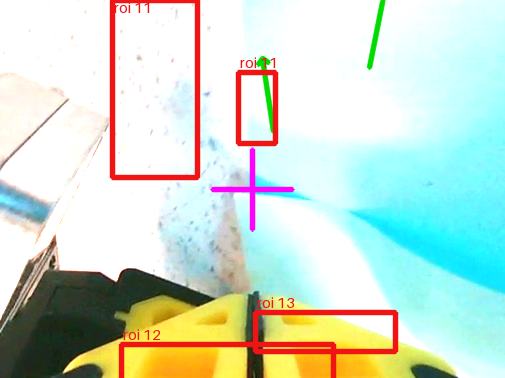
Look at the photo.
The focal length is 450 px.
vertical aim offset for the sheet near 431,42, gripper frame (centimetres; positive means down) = -5.2
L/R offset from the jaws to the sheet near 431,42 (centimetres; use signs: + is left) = -3.5
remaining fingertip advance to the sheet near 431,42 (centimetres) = 2.3
